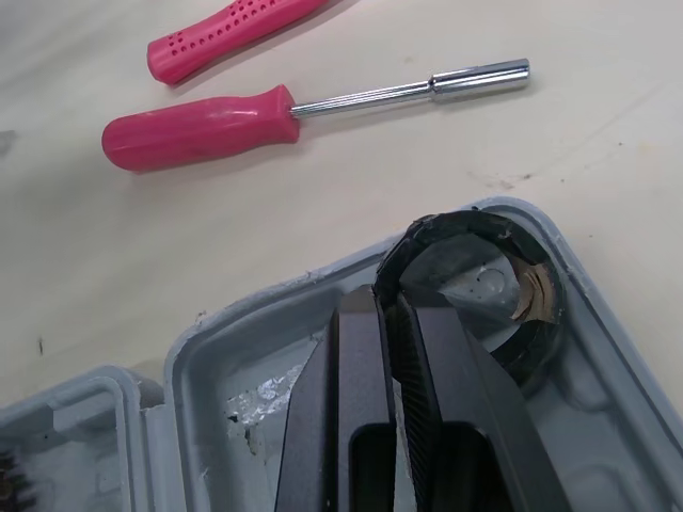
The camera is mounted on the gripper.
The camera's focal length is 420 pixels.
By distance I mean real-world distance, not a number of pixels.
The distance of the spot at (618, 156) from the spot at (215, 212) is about 0.16 meters.
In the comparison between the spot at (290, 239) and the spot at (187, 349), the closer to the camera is the spot at (187, 349).
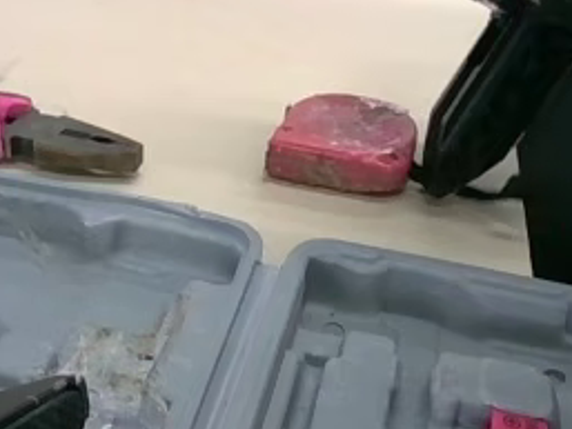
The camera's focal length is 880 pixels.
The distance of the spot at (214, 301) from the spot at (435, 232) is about 0.12 meters.
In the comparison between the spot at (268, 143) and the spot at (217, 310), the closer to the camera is the spot at (217, 310).
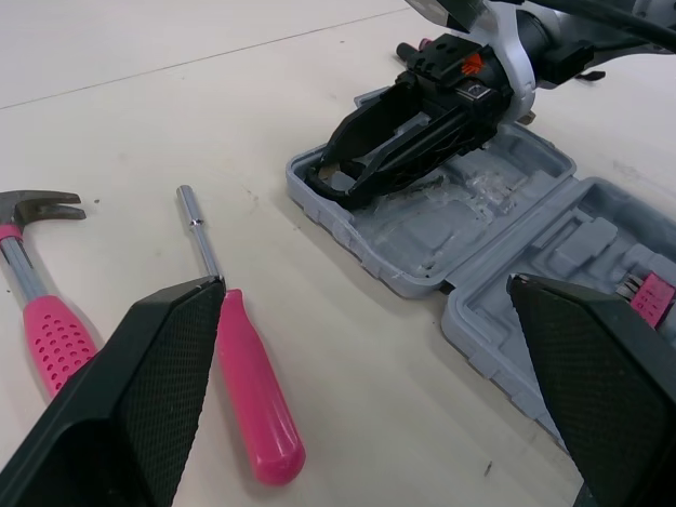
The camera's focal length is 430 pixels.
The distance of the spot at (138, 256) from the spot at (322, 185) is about 0.11 meters.
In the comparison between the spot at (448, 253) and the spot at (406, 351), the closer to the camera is the spot at (406, 351).
